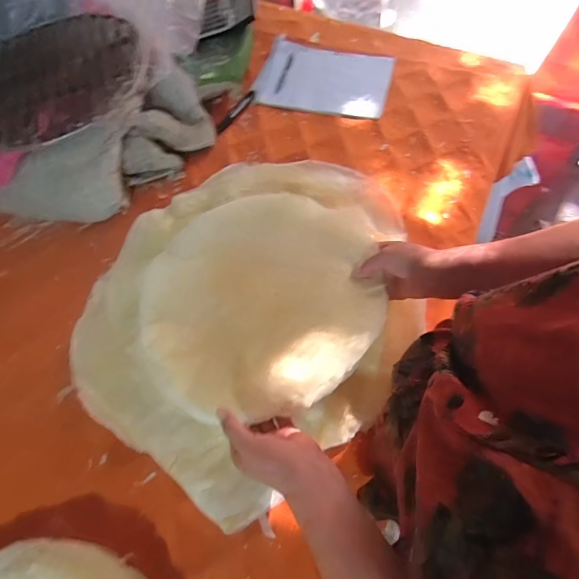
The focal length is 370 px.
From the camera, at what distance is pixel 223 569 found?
47.3cm

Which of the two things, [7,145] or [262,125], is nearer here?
[7,145]

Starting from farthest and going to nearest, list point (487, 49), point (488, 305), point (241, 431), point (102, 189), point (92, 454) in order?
point (487, 49)
point (102, 189)
point (92, 454)
point (241, 431)
point (488, 305)

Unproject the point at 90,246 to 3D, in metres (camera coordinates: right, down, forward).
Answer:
(-0.370, -0.080, 0.682)

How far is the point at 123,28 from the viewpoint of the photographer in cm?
73.5

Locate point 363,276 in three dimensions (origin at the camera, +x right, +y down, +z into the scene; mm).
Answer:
(106, -19, 524)

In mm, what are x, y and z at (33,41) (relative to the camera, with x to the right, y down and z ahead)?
(-564, -545, 809)

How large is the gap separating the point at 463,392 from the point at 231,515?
14.79 inches

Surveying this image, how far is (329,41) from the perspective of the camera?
0.924m

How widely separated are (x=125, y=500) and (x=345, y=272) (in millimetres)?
442

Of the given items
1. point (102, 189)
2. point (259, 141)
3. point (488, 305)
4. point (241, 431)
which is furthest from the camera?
point (259, 141)

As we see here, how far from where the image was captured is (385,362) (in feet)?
1.796

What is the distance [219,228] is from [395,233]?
1.025ft

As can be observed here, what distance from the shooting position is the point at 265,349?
1.673 ft

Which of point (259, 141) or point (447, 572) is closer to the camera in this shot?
point (447, 572)

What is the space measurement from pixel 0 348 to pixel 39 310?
8.1 centimetres

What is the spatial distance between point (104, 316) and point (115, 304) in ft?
0.082

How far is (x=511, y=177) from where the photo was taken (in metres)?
1.032

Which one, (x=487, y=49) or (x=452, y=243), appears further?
(x=487, y=49)

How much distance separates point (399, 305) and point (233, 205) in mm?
316

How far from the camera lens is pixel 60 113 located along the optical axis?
2.108 ft

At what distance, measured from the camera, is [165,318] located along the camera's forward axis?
0.561 metres

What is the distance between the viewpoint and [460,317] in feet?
1.049
